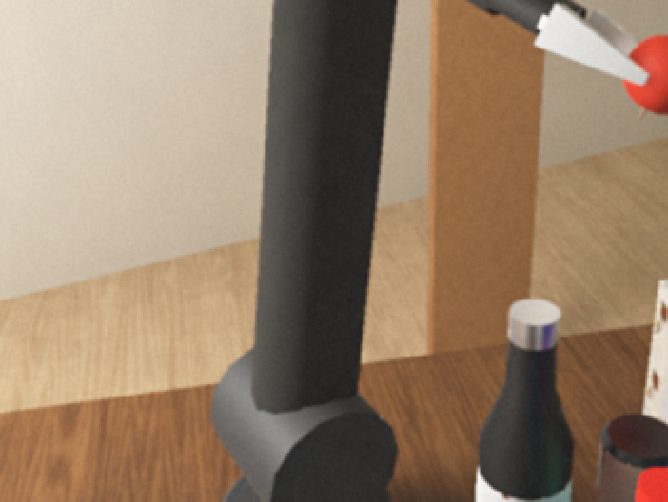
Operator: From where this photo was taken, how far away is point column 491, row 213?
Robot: ~77.9 inches.
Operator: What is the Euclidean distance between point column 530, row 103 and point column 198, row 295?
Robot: ~46.9 inches.
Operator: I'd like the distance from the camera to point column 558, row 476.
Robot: ~22.1 inches.
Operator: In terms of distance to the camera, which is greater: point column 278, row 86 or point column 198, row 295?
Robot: Point column 198, row 295.
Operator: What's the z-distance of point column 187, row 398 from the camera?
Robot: ~34.3 inches.
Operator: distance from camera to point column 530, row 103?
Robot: ~73.9 inches.
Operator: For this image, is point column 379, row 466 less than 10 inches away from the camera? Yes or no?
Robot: No.
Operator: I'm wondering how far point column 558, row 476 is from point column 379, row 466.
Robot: ~5.1 inches.
